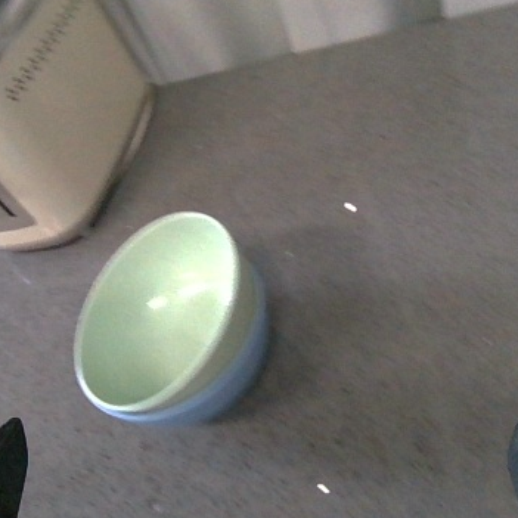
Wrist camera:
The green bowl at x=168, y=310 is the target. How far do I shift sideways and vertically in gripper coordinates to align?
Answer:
left by 1.5 inches and down by 6.0 inches
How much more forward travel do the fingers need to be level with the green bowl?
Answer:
roughly 11.7 inches
